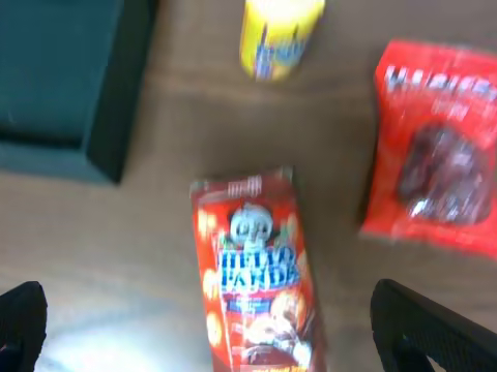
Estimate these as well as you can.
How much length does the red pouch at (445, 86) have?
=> 6.3 inches
